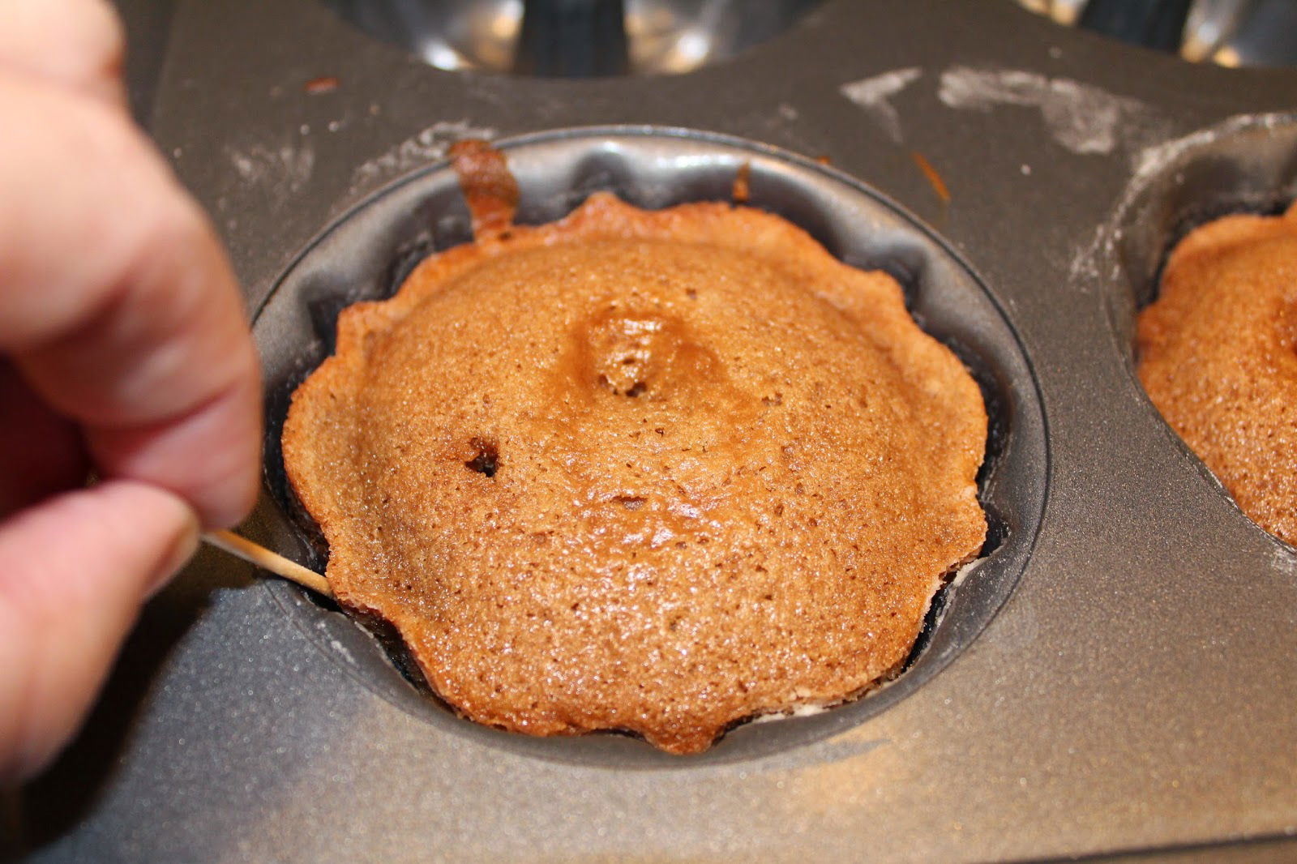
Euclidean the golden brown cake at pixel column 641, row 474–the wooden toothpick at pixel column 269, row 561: 0.047 m
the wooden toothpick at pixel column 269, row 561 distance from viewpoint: 0.171 m
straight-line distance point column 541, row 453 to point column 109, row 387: 0.068 m
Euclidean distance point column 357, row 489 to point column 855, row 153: 0.095 m
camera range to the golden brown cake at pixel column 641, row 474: 0.182 m
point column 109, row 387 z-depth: 0.126 m
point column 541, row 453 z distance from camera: 0.184 m
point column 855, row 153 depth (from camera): 0.227 m
